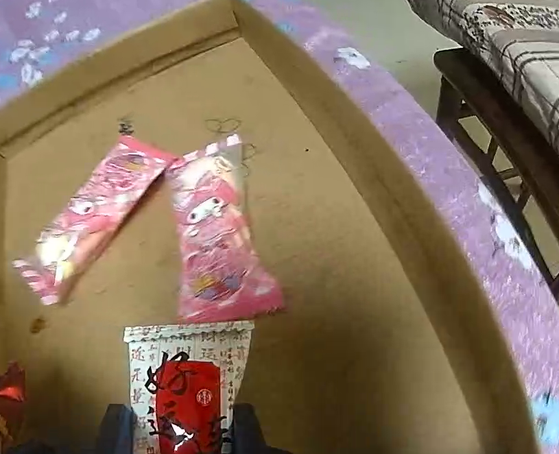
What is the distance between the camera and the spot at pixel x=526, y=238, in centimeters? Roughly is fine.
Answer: About 59 centimeters
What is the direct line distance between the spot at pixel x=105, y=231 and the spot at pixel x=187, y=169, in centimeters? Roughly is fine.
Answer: About 5 centimeters
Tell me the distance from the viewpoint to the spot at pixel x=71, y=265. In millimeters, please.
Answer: About 181 millimeters
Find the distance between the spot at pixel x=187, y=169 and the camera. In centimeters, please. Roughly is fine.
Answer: About 19 centimeters
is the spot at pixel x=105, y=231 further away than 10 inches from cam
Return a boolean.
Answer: False
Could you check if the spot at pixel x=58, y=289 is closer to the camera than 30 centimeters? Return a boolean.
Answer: True
